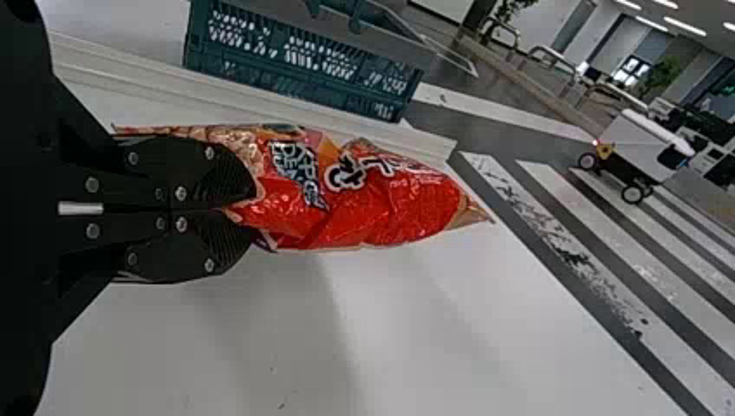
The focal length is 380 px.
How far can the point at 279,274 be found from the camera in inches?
11.99

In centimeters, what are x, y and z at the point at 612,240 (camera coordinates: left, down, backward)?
(-180.2, 25.4, -281.5)

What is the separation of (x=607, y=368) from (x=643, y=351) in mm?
1897

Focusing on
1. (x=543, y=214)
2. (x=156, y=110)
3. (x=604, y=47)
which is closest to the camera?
(x=156, y=110)

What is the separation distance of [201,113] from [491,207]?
2.160 meters

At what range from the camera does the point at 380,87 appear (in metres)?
0.521

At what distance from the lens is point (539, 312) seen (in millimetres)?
410

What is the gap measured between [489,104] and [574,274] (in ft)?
9.713

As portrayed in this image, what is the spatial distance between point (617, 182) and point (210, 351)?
4.947 m

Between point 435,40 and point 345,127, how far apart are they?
6.912 meters

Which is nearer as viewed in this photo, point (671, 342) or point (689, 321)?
point (671, 342)

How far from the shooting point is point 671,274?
9.069 feet

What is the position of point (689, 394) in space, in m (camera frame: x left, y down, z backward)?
(-1.448, 0.864, -1.717)

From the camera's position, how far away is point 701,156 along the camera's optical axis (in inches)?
270.78

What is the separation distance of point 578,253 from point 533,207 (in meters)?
0.442

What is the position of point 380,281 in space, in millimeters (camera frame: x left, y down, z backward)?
(-7, 70, -348)

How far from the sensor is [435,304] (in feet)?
1.164

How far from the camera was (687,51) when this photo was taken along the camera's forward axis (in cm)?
1003.4

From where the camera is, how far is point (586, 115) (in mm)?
6550

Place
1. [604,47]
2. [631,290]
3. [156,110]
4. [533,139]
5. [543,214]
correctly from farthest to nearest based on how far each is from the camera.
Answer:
1. [604,47]
2. [533,139]
3. [543,214]
4. [631,290]
5. [156,110]

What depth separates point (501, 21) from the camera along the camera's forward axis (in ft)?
27.310

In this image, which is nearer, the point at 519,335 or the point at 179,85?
the point at 519,335

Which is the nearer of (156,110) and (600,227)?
(156,110)
